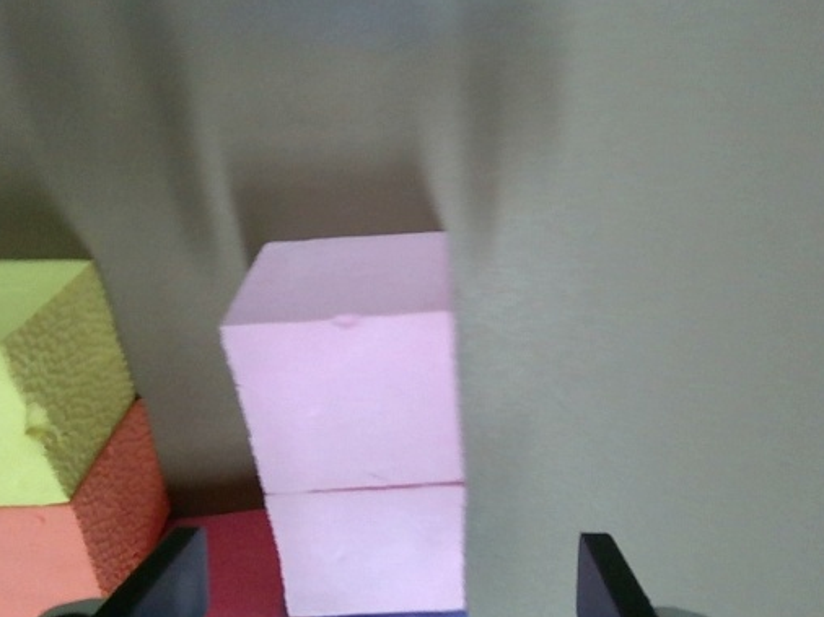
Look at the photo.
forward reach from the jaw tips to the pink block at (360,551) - 3 cm.
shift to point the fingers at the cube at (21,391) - 10 cm to the left and 4 cm up.
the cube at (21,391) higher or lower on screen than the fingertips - Higher.
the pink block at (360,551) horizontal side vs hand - Left.
